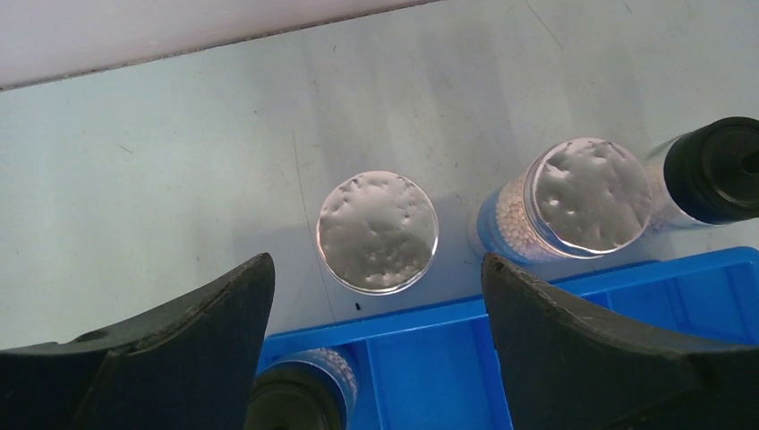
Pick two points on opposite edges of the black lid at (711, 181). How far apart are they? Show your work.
Physical size ≈ 5.9 cm
Edge pixels: (711, 124), (711, 223)
Size in the image = 223 − 124 = 99 px
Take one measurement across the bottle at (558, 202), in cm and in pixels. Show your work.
Physical size ≈ 5.4 cm
Edge pixels: (554, 146), (563, 258)
Size in the image = √((563 − 554)² + (258 − 146)²) = 112 px
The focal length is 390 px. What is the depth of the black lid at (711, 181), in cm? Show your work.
Distance = focal length × physical size ÷ size in the image = 390 × 5.9 ÷ 99 = 23.2 cm
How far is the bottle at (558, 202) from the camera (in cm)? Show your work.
Distance = focal length × physical size ÷ size in the image = 390 × 5.4 ÷ 112 = 18.8 cm
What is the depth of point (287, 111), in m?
0.34
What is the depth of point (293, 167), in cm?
33.4
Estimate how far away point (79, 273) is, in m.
0.32
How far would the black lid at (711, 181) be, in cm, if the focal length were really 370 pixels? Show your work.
Distance = focal length × physical size ÷ size in the image = 370 × 5.9 ÷ 99 = 22.1 cm
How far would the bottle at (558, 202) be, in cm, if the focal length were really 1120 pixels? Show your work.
Distance = focal length × physical size ÷ size in the image = 1120 × 5.4 ÷ 112 = 54.0 cm
